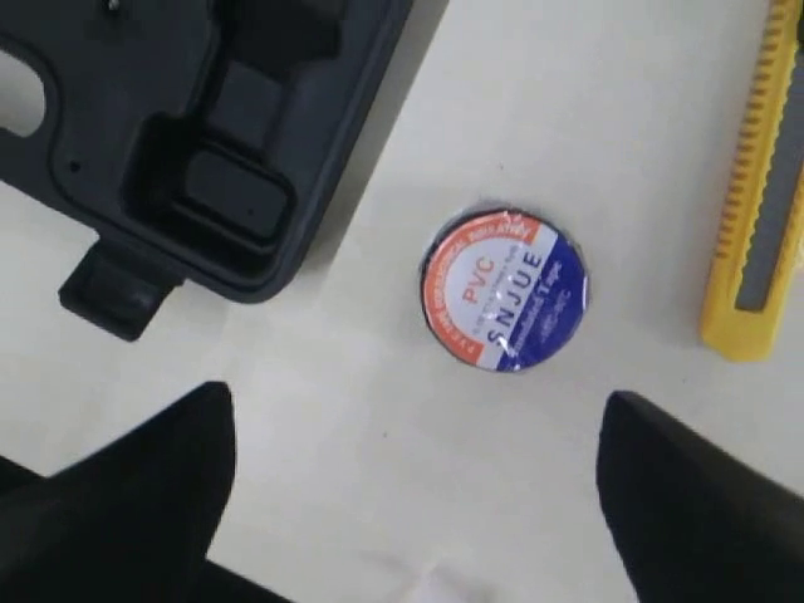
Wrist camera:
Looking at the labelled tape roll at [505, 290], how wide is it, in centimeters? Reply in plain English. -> Probably around 5.2 cm.
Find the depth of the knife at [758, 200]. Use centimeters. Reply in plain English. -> About 18.6 cm.
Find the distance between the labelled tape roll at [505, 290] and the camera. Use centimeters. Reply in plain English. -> I'd say 19.8 cm.
